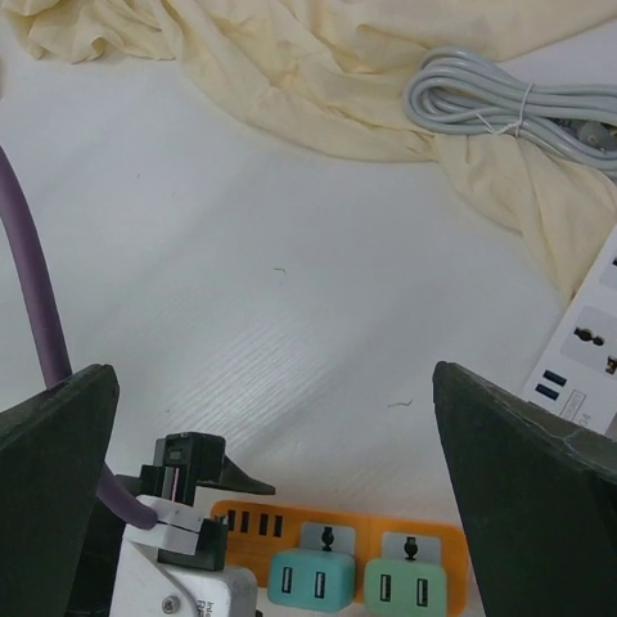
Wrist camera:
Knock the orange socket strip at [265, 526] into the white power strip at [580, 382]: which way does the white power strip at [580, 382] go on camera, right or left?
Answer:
right
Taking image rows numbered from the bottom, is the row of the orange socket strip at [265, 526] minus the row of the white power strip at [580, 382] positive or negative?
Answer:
negative
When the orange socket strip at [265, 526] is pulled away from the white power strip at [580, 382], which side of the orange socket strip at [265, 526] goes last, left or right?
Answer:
right
